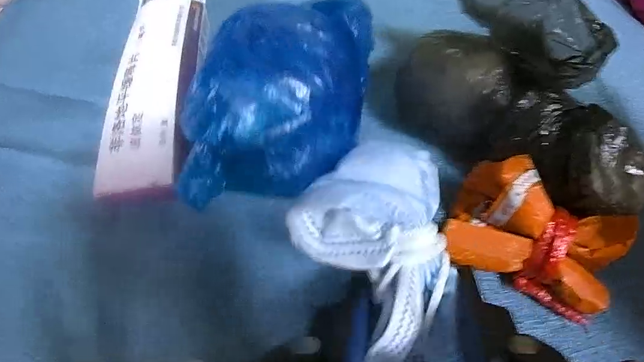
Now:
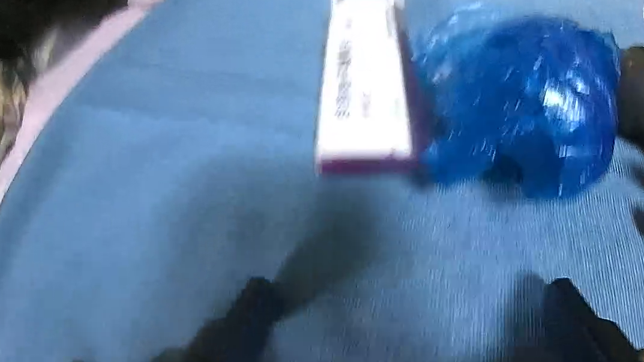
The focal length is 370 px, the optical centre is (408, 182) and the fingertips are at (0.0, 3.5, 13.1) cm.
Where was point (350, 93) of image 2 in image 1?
[126, 117]
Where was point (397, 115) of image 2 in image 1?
[163, 135]
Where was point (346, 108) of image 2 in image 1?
[120, 133]
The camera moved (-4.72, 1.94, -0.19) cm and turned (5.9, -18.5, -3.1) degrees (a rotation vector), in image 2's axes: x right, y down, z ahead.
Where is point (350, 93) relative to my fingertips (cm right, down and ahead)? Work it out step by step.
Match in image 1: (126, 117)
Lens distortion: too large to triangulate
Estimated depth ≈ 15.1 cm
Right of the camera = (x - centre x) * depth / focal length = (350 - 408) * 15.1 / 370 = -2.4 cm
Down from the camera = (y - centre y) * depth / focal length = (93 - 182) * 15.1 / 370 = -3.6 cm
From the fingertips = (right, down, depth) - fingertips = (-2.4, -3.6, 15.1) - (0.0, 3.5, 13.1) = (-2.4, -7.1, 2.0) cm
Between the fingers? no
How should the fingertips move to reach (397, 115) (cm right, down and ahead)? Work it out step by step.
Match in image 1: (163, 135)
Lens distortion: too large to triangulate
Estimated depth ≈ 14.3 cm
Right of the camera = (x - centre x) * depth / focal length = (397 - 408) * 14.3 / 370 = -0.4 cm
Down from the camera = (y - centre y) * depth / focal length = (115 - 182) * 14.3 / 370 = -2.6 cm
From the fingertips = (right, down, depth) - fingertips = (-0.4, -2.6, 14.3) - (0.0, 3.5, 13.1) = (-0.4, -6.1, 1.2) cm
Between the fingers? no
